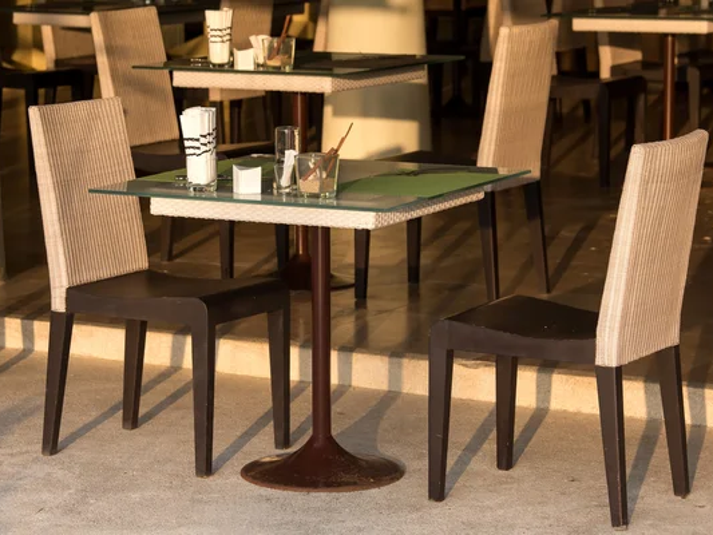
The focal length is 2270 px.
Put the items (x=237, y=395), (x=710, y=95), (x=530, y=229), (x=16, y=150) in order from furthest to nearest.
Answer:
1. (x=710, y=95)
2. (x=16, y=150)
3. (x=530, y=229)
4. (x=237, y=395)

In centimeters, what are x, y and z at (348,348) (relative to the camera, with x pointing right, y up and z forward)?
(-2, -25, 704)

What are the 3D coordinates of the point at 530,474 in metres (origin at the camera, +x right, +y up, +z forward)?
(0.45, -0.54, 5.89)

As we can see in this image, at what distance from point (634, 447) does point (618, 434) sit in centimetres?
89

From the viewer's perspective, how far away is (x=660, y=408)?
21.2ft

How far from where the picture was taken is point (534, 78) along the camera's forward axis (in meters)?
7.88

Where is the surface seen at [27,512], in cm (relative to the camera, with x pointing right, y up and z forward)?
(-80, -60, 554)

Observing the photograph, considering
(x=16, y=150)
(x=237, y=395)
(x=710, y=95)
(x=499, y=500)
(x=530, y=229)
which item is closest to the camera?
(x=499, y=500)

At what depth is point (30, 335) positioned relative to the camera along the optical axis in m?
7.67

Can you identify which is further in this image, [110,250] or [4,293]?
[4,293]

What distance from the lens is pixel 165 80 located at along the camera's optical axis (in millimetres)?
9117

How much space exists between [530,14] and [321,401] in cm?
592

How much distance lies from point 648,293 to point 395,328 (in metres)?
2.11

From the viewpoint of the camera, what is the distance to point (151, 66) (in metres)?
8.14

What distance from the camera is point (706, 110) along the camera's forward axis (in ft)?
46.3

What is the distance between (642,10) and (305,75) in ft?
12.1

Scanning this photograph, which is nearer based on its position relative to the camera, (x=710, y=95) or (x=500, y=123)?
(x=500, y=123)

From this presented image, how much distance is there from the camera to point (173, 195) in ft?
18.0

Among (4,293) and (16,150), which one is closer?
(4,293)

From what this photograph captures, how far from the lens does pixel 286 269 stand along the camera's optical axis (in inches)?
330

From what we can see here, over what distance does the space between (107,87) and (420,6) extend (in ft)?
6.46

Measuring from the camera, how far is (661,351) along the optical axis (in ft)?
18.5

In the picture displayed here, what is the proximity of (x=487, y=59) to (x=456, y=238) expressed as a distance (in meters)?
3.05
